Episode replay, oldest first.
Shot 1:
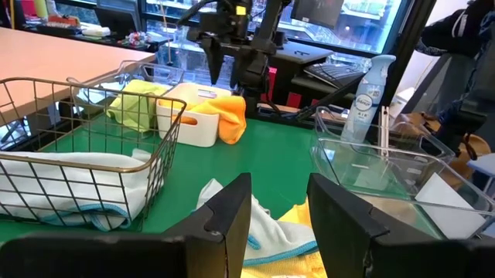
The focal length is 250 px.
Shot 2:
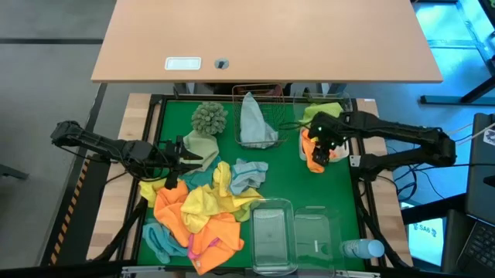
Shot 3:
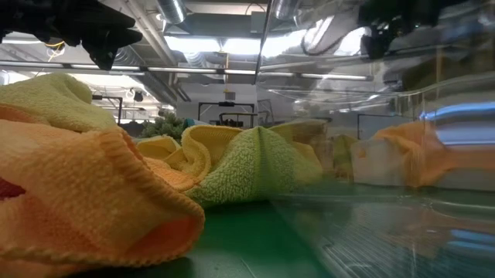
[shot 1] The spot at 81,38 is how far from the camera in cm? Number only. 181.4
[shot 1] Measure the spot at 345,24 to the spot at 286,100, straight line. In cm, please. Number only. 278.7
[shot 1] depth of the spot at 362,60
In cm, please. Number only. 342.5
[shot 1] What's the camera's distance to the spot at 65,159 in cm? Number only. 35.0
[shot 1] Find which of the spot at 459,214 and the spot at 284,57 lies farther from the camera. spot at 284,57
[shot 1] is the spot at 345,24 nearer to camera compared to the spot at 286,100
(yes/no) No.
